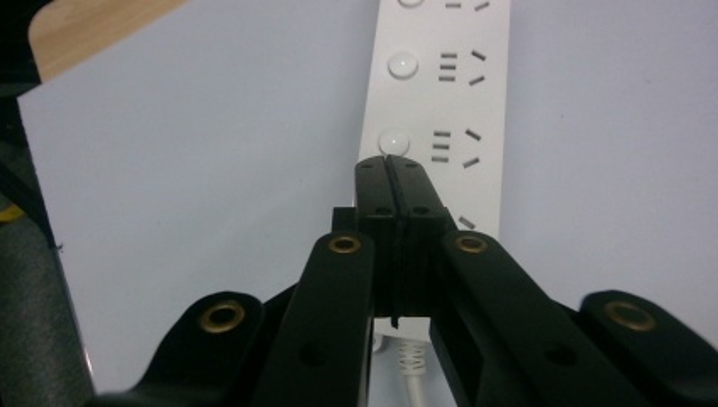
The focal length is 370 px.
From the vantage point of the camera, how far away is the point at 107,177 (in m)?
0.247

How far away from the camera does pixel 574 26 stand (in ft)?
0.703

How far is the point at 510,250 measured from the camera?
0.193 m

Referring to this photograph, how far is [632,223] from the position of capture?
0.185 m

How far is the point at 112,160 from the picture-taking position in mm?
250

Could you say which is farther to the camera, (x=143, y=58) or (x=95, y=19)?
(x=95, y=19)

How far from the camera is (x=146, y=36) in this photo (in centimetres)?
27.3

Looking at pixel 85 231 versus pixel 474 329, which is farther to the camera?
pixel 85 231

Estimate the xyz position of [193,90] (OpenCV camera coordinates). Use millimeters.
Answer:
(-114, -78, 252)

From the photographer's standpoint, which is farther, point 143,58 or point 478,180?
point 143,58

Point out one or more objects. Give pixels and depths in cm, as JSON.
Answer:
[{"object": "power strip", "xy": [441, 77], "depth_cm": 19.0}]

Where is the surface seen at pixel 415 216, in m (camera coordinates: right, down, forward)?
(0.013, 0.003, 0.084)

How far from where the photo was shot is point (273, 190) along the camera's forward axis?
0.223 meters

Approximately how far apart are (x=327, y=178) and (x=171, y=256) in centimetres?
10.7

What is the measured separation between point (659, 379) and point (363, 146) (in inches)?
6.08

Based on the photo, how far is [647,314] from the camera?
2.37 inches

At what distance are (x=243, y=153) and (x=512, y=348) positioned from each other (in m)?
0.212

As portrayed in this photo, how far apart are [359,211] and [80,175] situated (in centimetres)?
25.3
